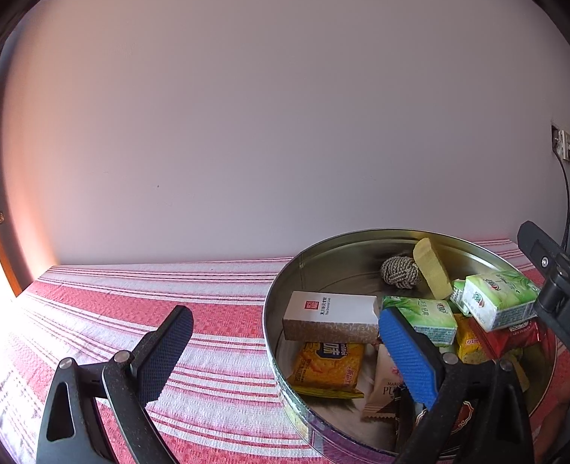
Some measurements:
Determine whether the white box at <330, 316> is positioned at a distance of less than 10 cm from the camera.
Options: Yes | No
No
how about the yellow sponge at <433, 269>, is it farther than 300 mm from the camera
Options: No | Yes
No
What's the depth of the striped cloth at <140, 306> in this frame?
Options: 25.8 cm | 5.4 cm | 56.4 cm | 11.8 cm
25.8 cm
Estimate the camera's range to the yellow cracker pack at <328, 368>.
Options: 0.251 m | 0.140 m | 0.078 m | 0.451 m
0.140 m
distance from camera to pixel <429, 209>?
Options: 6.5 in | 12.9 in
12.9 in
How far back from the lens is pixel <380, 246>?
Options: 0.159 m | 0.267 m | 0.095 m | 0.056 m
0.267 m
